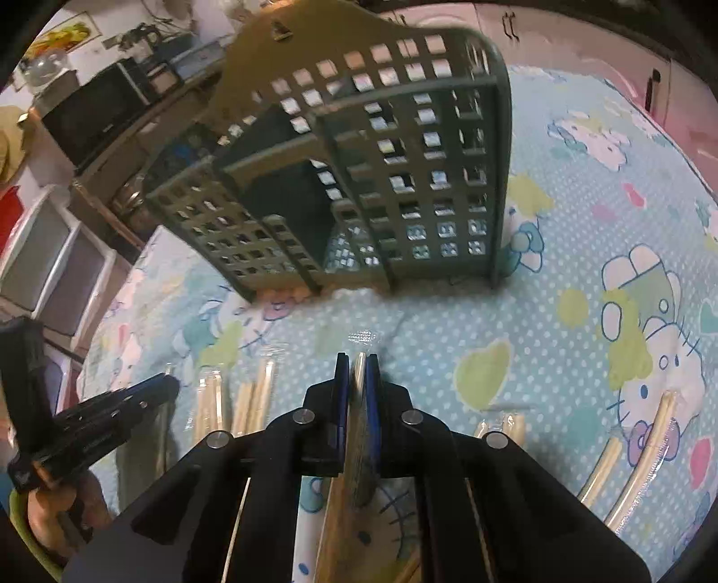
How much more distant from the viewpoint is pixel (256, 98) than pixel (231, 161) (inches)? 1.0 in
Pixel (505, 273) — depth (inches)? 5.3 in
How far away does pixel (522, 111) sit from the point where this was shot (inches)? 8.3 in
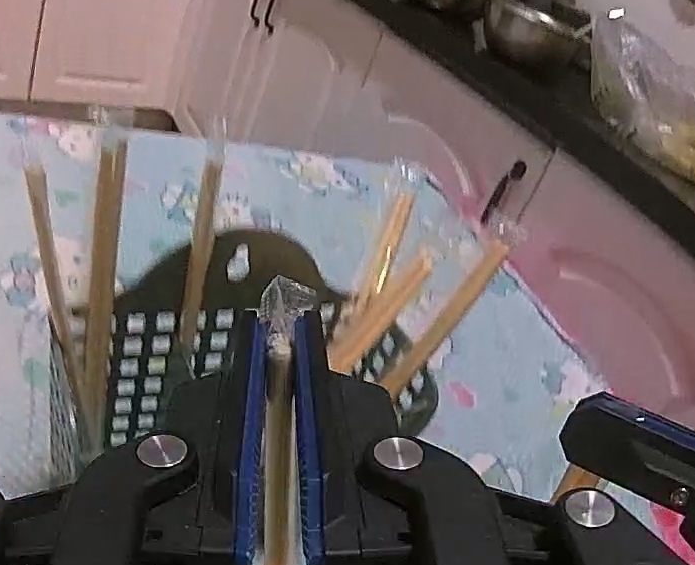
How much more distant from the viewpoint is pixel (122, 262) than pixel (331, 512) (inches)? 15.1 in
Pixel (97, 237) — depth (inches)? 9.4 in
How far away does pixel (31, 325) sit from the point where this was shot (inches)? 14.7 in
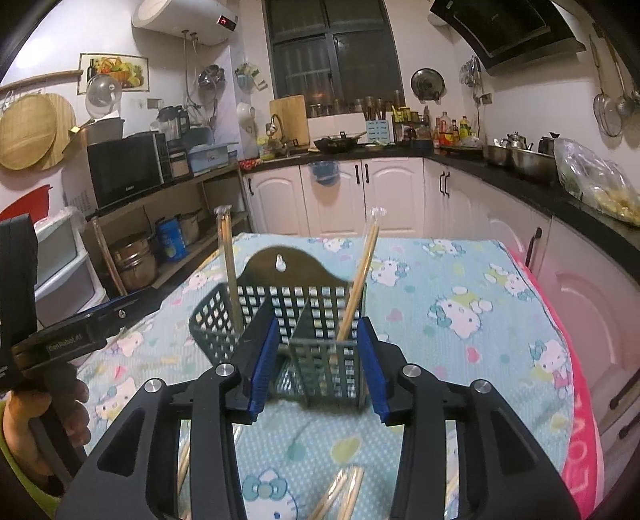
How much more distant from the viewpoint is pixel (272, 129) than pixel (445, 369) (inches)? 53.6 in
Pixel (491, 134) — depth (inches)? 46.9 in
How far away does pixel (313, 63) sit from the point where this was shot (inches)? 68.1 in
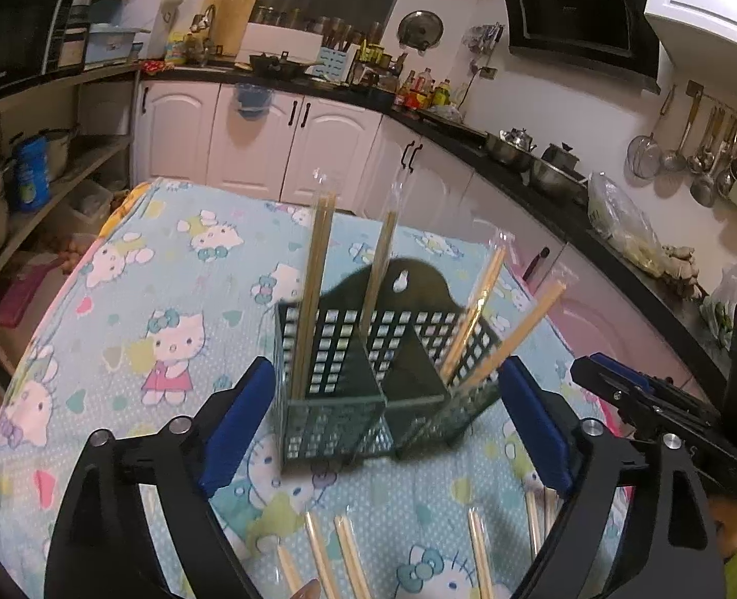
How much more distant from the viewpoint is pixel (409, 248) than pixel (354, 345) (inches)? 13.6 in
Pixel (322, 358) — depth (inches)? 10.0 in
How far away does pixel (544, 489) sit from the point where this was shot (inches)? 10.3 in
